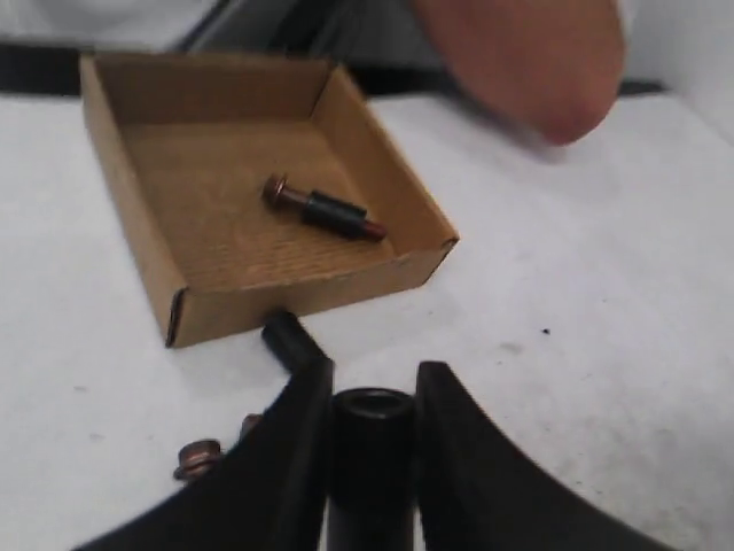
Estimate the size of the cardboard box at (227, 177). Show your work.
Actual size ~ 15.9 cm
Opposite edges: (117, 206), (386, 137)
Size in the image = sqrt((386 - 117)**2 + (206 - 137)**2) = 278 px
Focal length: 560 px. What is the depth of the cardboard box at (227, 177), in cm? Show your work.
Depth = focal length * actual size / size in the image = 560 * 15.9 / 278 = 32.0 cm
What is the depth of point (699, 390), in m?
0.359
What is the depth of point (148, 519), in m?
0.063
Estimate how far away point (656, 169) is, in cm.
55.3
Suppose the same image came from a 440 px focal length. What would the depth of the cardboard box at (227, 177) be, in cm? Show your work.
Depth = focal length * actual size / size in the image = 440 * 15.9 / 278 = 25.2 cm
